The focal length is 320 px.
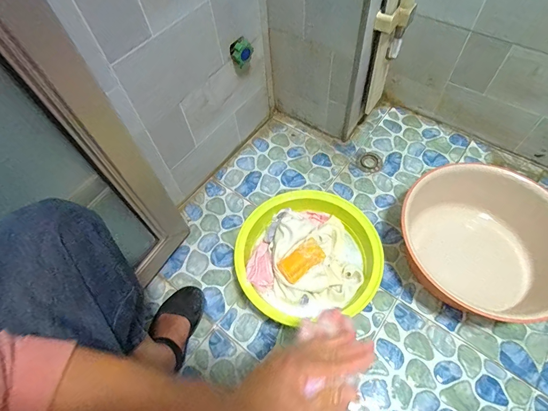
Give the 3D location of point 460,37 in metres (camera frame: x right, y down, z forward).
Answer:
(0.487, -0.441, 0.847)

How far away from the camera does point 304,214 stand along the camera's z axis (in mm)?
809

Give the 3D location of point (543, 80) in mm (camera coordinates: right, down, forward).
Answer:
(686, -319, 823)

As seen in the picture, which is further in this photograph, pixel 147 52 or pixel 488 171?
pixel 488 171

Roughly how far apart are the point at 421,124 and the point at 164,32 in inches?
32.24

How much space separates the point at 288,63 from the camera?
2.997ft

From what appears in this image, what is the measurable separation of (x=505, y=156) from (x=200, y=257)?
940 millimetres

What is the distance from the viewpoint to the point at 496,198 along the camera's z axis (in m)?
0.743

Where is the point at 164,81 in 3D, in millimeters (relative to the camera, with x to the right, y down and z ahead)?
(-222, -251, 654)

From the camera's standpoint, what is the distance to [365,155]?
3.196 feet

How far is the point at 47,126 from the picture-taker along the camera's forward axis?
1.316 ft

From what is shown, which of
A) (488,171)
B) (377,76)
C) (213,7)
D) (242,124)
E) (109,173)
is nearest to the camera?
(109,173)

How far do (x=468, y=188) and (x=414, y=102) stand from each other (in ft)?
1.251

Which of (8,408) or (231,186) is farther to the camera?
(231,186)

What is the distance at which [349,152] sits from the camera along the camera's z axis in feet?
3.214

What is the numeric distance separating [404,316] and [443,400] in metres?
0.168

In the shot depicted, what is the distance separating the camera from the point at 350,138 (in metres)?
1.004

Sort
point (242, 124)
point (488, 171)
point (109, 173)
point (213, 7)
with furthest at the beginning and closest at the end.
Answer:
point (242, 124) > point (488, 171) > point (213, 7) > point (109, 173)

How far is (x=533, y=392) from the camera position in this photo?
0.649 meters

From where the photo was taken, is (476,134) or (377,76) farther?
(476,134)

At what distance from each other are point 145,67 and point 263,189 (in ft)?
1.434

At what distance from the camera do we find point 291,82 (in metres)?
0.963

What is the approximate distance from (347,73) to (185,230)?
0.580 meters
